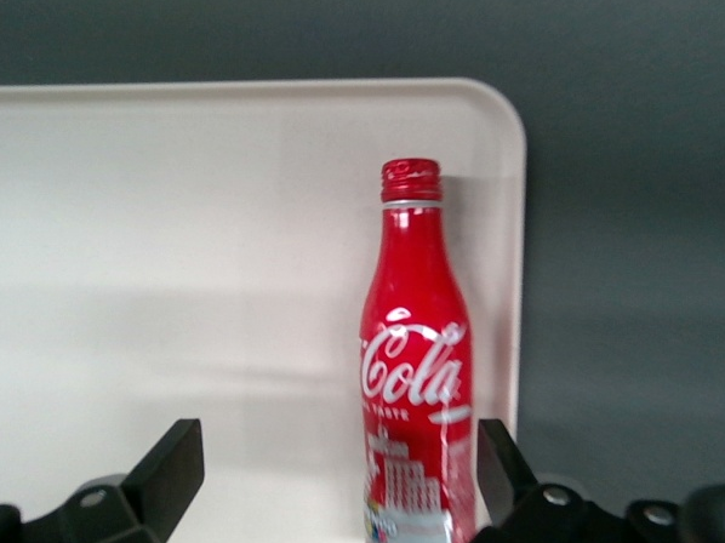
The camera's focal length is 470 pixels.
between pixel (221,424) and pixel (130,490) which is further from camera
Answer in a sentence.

The farther one is pixel (221,424).

